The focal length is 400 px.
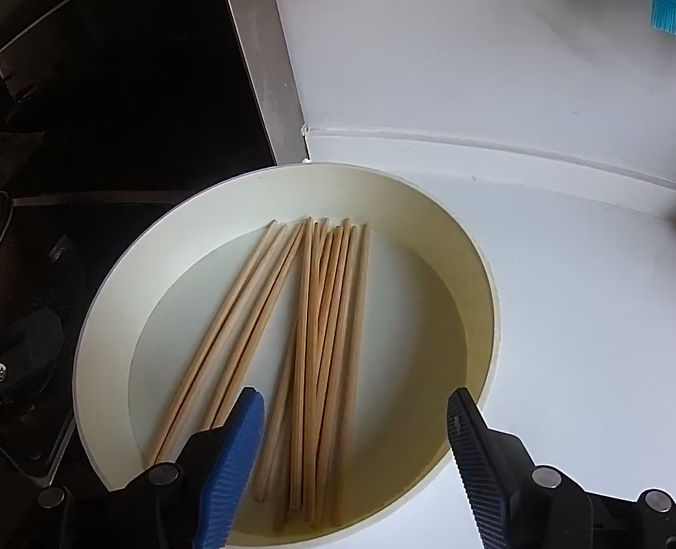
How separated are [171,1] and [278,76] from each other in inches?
5.37

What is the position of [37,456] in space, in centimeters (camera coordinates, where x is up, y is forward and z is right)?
(-16.3, 26.7, -28.9)

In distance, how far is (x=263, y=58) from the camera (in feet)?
1.087

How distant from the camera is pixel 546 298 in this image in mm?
300

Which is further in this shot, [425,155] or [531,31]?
[425,155]

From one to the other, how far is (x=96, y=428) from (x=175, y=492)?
0.651ft

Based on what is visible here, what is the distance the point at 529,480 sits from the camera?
6.7cm

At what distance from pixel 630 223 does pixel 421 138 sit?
246mm

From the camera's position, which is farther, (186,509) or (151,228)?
(151,228)

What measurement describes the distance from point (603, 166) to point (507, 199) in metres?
0.117

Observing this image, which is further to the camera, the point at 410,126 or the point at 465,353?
the point at 410,126

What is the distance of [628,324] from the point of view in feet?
0.884

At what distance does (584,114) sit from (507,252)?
167 millimetres

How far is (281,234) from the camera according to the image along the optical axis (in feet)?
1.143

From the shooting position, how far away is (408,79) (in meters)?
0.360

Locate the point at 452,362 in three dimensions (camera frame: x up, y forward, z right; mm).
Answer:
(-58, 253, 77)

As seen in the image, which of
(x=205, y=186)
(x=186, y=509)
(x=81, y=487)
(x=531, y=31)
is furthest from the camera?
(x=205, y=186)

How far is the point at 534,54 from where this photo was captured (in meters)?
0.291

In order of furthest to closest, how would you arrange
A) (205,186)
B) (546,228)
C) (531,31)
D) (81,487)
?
(205,186), (546,228), (531,31), (81,487)

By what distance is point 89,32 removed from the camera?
1.001 feet

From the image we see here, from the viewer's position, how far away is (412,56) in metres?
0.339

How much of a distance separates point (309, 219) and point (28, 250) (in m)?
0.275

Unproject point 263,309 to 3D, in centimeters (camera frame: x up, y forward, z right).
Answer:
(-2.6, 30.1, -5.7)
